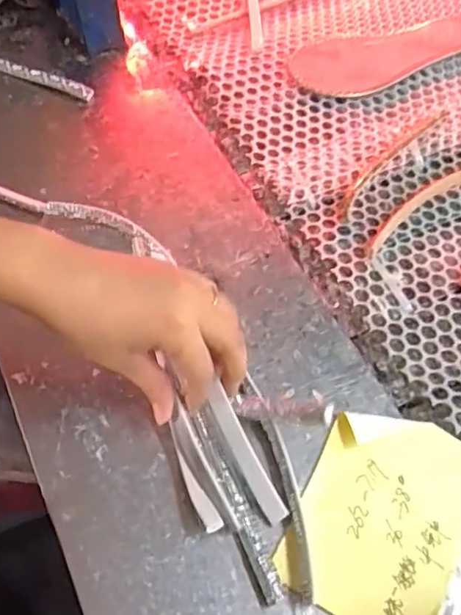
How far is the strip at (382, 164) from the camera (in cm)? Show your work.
Edge pixels: (443, 109), (338, 218)
Real size ≈ 14.3 cm
Size in the image = √((443 - 338)² + (218 - 109)²) = 151 px
Focal length ≈ 580 px
Depth = focal length · real size / size in the image = 580 · 14.3 / 151 = 54.9 cm
